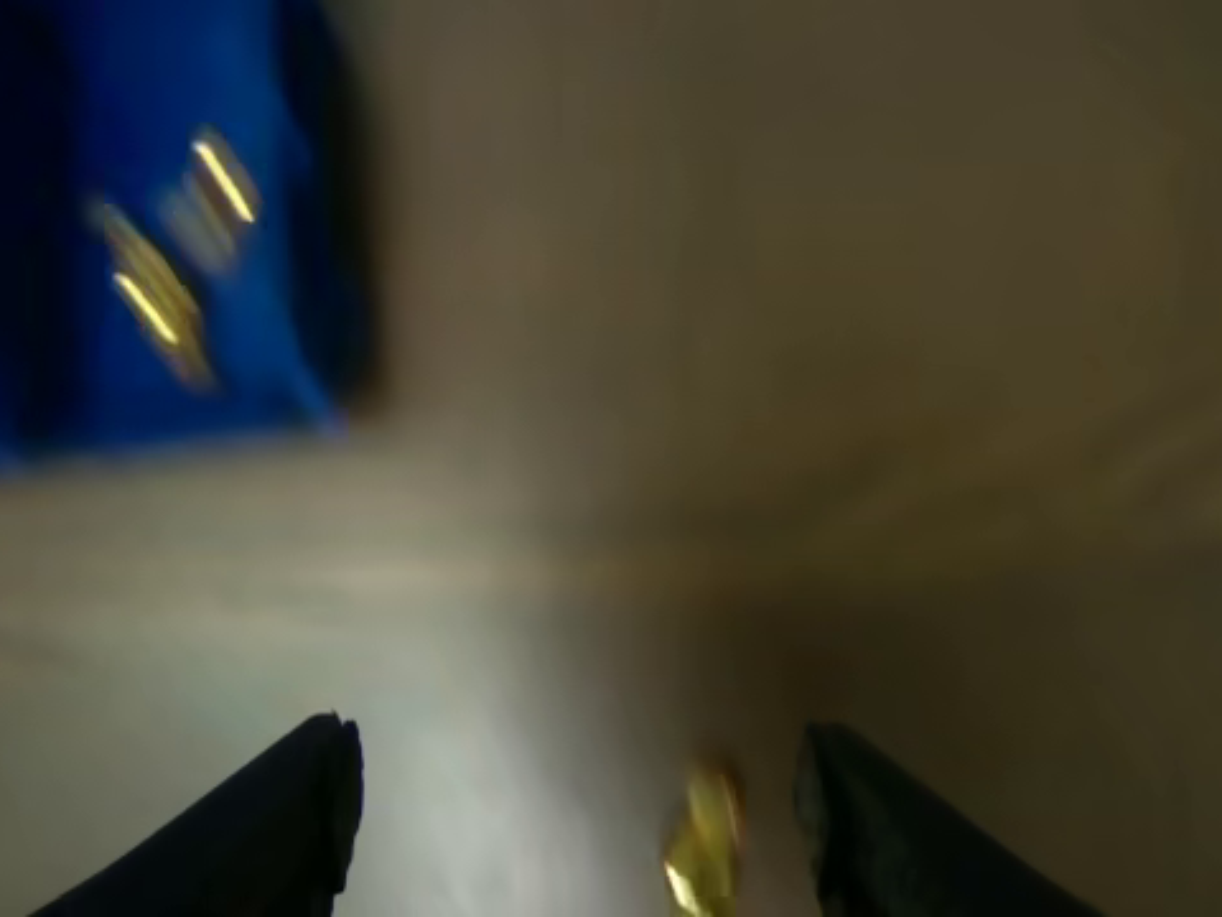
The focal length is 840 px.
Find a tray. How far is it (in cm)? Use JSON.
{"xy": [8, 383], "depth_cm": 22.7}
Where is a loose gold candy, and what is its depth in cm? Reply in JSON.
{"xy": [701, 829], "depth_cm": 24.6}
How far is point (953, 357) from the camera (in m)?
0.268
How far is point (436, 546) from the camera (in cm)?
25.6
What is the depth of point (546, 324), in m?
0.267
